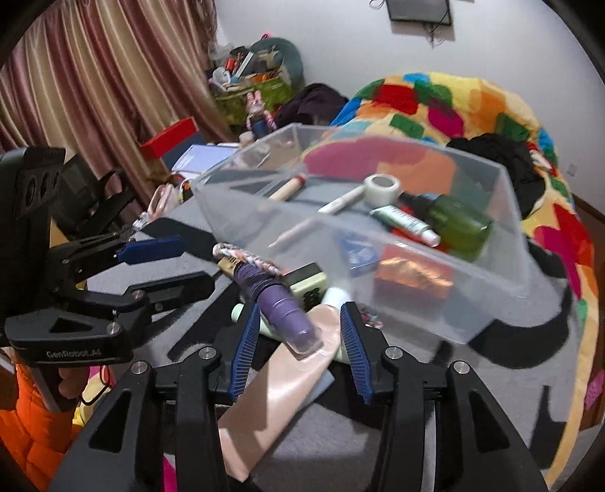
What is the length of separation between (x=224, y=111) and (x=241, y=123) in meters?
0.20

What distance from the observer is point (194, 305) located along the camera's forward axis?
0.614ft

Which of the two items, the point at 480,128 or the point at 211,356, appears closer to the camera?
the point at 211,356

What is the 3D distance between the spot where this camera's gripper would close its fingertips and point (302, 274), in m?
0.03

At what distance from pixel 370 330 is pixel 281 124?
39.80 inches

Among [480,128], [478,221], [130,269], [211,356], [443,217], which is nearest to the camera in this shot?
[211,356]

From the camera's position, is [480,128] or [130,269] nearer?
[130,269]

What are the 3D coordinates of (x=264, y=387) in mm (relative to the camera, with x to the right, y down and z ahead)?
(-18, 74, 111)

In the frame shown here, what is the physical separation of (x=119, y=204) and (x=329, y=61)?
5.736 ft

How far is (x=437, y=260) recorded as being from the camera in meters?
0.10

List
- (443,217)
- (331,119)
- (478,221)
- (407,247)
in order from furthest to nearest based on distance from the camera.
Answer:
(331,119), (443,217), (478,221), (407,247)

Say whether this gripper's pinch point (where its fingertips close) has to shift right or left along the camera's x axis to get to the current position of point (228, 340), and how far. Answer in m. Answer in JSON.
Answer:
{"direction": "left", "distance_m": 0.027}

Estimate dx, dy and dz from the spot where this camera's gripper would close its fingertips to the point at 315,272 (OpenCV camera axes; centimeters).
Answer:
(1.1, -2.3, 2.3)

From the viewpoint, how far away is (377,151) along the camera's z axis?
0.23m

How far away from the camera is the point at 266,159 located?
0.25 metres

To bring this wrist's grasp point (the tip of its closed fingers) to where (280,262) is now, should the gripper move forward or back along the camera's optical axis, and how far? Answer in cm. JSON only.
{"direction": "forward", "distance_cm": 6.4}

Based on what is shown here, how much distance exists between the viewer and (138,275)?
22.5 centimetres

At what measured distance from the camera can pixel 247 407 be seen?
0.335 ft

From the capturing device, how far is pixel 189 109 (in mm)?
1437

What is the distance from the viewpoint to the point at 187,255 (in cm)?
23.6

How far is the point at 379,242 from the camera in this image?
11.1 centimetres

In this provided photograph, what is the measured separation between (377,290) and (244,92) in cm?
178.9

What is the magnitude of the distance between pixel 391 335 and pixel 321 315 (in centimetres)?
5.3

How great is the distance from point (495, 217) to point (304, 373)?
0.664 feet

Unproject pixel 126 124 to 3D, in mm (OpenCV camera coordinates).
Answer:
(-1225, -906, 1155)

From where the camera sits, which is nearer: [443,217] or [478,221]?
[478,221]

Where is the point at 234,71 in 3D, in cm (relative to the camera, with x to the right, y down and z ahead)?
(-51.0, -145.8, 143.9)
